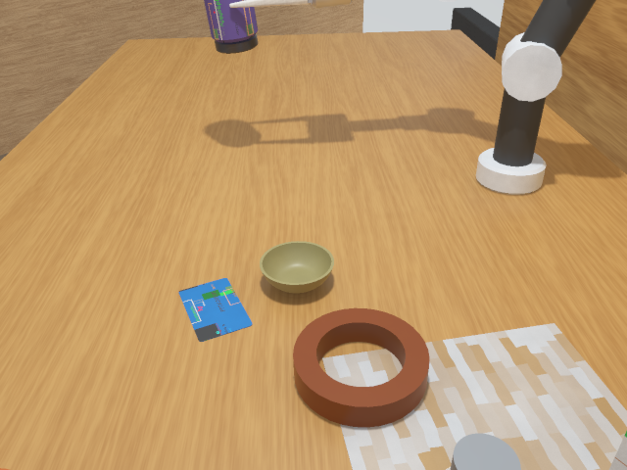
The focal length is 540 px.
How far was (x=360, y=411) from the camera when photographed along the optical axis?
42.0 centimetres

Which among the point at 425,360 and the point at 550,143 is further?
the point at 550,143

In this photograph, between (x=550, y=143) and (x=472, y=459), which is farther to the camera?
(x=550, y=143)

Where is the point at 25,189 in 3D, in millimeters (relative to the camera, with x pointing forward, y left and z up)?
(788, 416, 66)

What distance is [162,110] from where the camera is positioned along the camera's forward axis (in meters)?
1.057

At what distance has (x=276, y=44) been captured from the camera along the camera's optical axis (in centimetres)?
147.2

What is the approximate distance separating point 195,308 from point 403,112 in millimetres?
626

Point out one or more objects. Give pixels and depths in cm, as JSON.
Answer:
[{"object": "bowl", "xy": [297, 265], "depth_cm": 60.6}, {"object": "card", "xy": [215, 309], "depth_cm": 55.3}, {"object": "jar", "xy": [231, 26], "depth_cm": 74.0}]

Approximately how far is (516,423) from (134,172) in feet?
2.081

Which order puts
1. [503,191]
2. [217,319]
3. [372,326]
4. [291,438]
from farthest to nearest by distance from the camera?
[503,191]
[217,319]
[372,326]
[291,438]

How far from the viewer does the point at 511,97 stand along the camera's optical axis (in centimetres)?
69.5

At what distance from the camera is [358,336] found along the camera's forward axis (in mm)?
506

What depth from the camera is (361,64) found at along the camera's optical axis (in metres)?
1.295

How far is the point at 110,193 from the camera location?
0.772 metres

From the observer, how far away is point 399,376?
0.442m

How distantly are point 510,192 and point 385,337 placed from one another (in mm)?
350

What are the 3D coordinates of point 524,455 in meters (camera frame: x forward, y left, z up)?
(0.406, -0.157, -0.164)

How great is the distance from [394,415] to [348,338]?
9.5 cm
